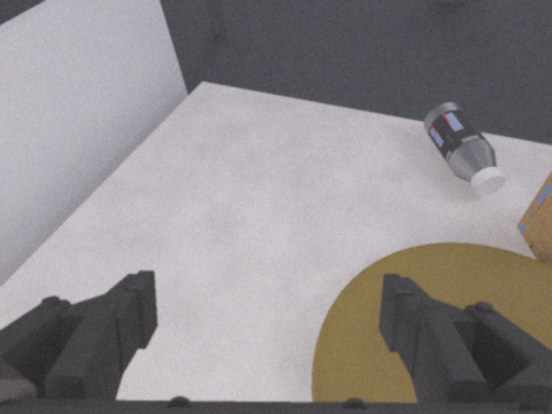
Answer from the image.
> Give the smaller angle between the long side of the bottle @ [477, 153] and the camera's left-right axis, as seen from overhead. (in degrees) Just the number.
81
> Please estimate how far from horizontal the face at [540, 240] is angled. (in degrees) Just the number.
90
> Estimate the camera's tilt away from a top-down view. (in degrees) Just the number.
41
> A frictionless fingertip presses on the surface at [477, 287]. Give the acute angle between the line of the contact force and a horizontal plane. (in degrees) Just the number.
68
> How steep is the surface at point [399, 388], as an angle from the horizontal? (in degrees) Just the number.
0
